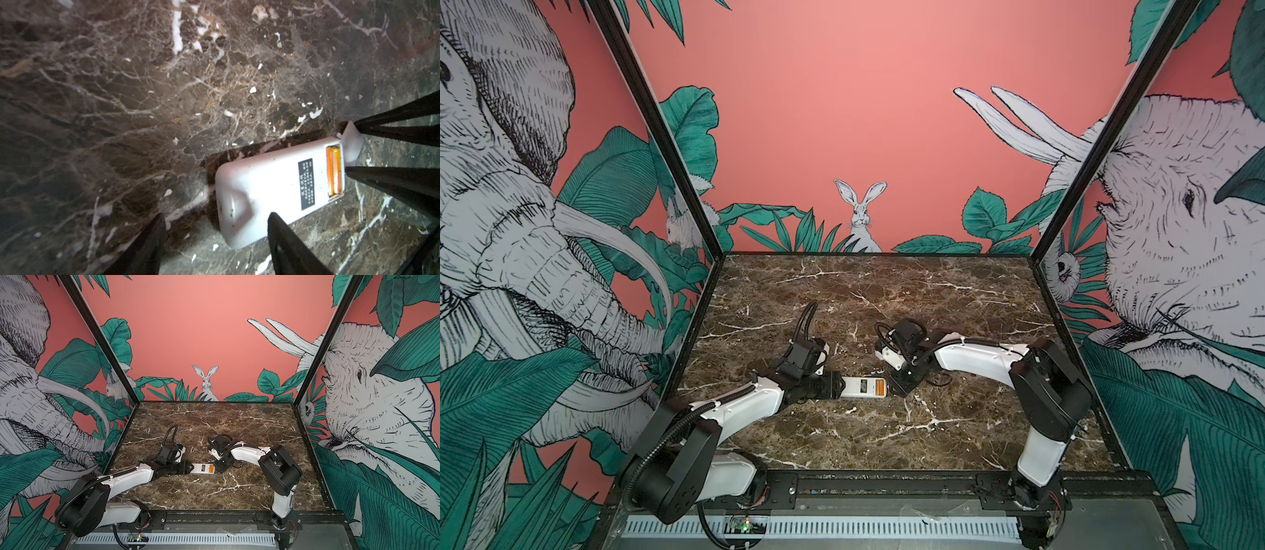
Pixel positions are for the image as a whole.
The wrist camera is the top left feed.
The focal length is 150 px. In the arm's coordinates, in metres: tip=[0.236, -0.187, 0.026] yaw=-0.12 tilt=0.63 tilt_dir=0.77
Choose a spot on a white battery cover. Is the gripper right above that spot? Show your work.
White battery cover: pixel (353, 142)
Going straight down, the gripper lands at: (203, 209)
Gap right in the image ~ 0.174 m
Gap up in the image ~ 0.040 m
Image right, in the arm's axes = (cos(yaw), sin(yaw)) = (cos(-0.12), sin(-0.12)) = (0.993, -0.120)
Image up, in the arm's axes = (-sin(yaw), cos(yaw)) = (0.120, 0.993)
Move = gap right * image right + gap up * image up = 0.174 * (0.993, -0.120) + 0.040 * (0.120, 0.993) = (0.178, 0.019) m
Target = tip + move = (0.236, -0.187) + (0.178, 0.019) = (0.414, -0.168) m
Distance to move = sqrt(0.178**2 + 0.019**2) = 0.179 m
Lined up (within 0.02 m)? 0.179 >= 0.02, so no
